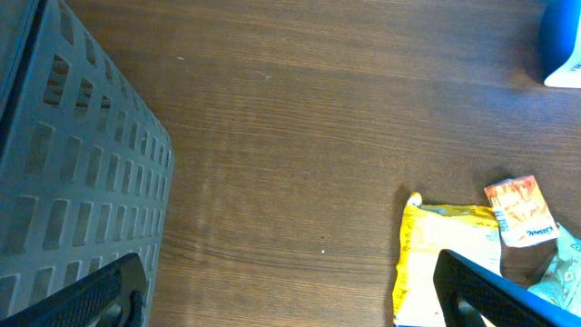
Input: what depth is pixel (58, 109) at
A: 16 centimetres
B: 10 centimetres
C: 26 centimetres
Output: A
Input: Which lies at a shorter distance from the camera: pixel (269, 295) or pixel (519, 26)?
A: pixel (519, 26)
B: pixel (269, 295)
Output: B
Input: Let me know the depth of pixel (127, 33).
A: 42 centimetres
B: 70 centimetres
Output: A
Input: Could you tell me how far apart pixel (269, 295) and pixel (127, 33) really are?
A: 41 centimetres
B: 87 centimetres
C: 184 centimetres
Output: A
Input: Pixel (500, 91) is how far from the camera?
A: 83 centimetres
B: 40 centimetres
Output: B
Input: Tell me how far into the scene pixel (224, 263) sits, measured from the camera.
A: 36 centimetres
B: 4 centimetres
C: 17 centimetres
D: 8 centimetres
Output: A
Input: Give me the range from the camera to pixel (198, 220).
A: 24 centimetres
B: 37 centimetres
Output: B
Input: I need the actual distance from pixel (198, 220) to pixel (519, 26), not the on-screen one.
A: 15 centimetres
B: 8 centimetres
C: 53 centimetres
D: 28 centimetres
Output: C
